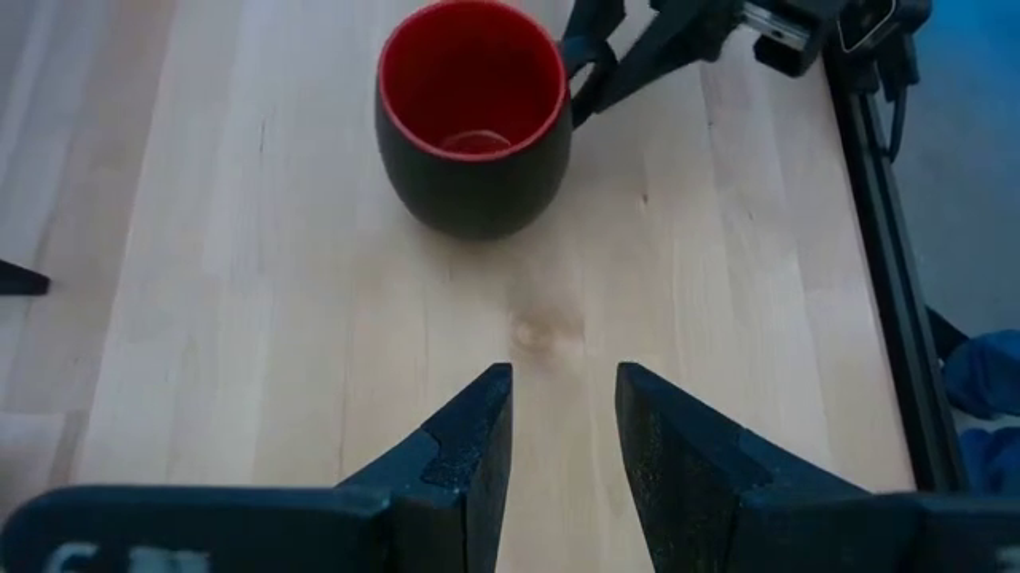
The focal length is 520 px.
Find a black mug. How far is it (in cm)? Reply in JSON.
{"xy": [480, 116], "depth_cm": 30.3}
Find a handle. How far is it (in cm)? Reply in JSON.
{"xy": [585, 50], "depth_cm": 27.7}
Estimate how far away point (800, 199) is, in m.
0.342
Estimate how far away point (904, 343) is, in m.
0.312
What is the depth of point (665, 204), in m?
0.336
